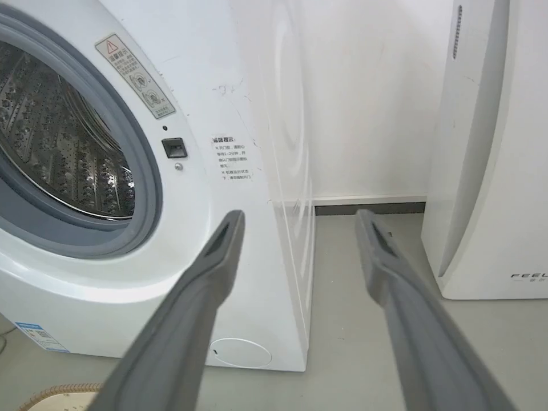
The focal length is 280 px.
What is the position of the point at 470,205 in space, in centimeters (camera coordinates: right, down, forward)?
(35.8, -0.1, 48.3)

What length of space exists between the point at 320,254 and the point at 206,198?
529mm

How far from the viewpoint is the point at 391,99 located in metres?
0.70

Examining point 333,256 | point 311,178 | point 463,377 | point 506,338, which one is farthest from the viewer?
point 311,178

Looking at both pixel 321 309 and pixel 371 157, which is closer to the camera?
pixel 321 309

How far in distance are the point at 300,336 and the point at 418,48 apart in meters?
0.68

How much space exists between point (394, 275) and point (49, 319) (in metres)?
0.70

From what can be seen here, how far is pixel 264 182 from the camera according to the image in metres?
0.29

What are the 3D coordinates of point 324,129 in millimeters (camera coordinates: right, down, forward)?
(142, -213, 773)

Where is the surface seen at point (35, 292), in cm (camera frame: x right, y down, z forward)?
(-41.5, 15.2, 50.6)

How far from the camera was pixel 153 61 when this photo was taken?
0.24 m

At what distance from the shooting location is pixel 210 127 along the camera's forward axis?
267mm

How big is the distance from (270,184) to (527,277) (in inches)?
22.99

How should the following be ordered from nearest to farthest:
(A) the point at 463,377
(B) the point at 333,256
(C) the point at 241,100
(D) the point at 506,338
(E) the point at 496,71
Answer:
1. (A) the point at 463,377
2. (C) the point at 241,100
3. (E) the point at 496,71
4. (D) the point at 506,338
5. (B) the point at 333,256

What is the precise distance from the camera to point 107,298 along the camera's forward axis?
1.585 ft

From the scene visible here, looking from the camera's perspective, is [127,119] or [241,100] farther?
[127,119]

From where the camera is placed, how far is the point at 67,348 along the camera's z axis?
25.11 inches

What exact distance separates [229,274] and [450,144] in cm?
55.2

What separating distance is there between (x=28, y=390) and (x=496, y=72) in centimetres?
106.4

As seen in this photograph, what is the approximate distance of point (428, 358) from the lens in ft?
0.19

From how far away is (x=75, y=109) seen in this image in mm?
611

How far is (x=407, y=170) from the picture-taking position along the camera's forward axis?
2.596 feet

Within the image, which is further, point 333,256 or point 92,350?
point 333,256
